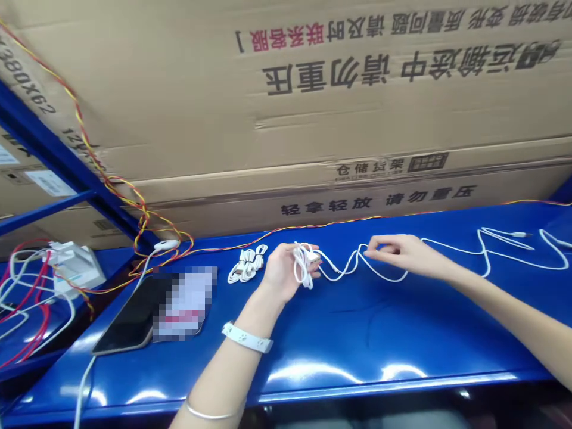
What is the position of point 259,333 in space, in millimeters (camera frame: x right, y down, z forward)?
(-32, 199, 241)

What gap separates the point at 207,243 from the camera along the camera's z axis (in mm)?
522

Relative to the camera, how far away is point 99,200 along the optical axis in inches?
17.97

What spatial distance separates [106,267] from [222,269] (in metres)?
0.359

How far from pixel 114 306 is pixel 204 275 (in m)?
0.168

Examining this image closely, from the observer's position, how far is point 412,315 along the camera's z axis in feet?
0.903

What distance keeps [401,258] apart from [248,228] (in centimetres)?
37.2

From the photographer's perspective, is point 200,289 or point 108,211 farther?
point 108,211

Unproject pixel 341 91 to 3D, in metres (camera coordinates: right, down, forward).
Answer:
(0.088, -0.256, 0.293)

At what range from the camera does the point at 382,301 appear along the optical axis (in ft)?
0.988

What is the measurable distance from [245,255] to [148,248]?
33.5cm

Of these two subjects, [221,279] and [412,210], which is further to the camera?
[412,210]

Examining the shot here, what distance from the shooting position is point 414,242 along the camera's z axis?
26.3cm

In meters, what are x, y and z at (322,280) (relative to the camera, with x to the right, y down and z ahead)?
(0.069, 0.167, 0.354)

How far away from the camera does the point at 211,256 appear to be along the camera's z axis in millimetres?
477

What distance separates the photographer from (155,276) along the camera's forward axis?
0.407 meters

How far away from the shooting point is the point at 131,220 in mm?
501

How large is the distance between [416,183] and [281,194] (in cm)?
32.3

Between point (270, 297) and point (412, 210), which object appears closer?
point (270, 297)

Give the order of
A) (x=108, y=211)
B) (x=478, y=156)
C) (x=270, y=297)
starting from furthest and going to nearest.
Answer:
(x=108, y=211)
(x=478, y=156)
(x=270, y=297)

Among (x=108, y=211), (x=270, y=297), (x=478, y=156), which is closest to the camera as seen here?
(x=270, y=297)

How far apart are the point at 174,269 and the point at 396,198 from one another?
555 mm

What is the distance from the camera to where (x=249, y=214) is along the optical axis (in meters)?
0.482
